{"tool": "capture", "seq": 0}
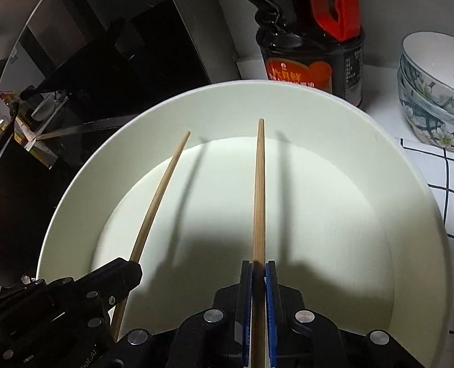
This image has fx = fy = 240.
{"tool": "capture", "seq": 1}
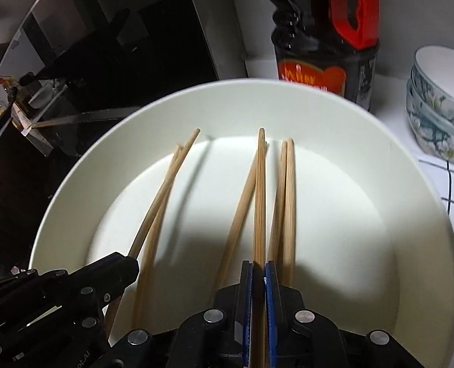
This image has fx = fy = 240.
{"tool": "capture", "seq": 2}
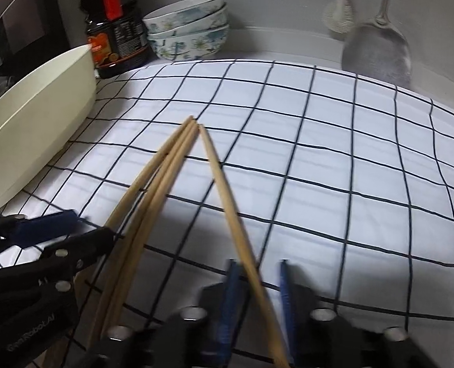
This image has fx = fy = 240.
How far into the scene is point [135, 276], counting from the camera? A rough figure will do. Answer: 5 inches.
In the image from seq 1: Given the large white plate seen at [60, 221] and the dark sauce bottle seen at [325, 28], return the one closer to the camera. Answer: The dark sauce bottle.
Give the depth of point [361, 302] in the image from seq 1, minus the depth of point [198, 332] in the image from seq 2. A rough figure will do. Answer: 2 inches.
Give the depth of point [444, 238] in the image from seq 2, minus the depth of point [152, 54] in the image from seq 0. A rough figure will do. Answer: -6 inches.
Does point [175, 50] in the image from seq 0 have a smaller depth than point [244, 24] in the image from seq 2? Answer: Yes.
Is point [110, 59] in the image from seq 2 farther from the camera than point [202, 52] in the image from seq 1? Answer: Yes.
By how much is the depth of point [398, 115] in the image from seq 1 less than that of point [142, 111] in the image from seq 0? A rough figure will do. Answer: 5 inches.
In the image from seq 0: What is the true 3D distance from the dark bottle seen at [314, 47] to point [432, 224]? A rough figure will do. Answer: 6 inches.
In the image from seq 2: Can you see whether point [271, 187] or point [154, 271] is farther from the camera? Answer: Point [271, 187].
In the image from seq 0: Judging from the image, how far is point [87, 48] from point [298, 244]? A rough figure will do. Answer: 15 inches.
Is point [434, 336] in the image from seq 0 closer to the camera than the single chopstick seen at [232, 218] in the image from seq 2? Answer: Yes.
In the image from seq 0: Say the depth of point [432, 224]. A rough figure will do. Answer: 3 inches.
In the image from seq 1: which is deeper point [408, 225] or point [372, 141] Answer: Point [372, 141].
